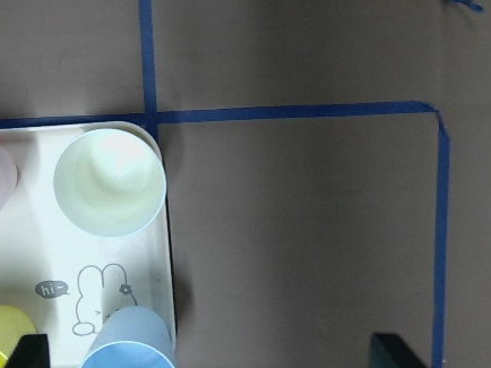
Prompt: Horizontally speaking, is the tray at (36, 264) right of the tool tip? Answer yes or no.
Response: No

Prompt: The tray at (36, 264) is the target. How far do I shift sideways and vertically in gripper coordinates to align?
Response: 131 millimeters to the left / 67 millimeters down

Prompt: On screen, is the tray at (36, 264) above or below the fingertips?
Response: Above

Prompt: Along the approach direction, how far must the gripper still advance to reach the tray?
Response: 280 millimeters

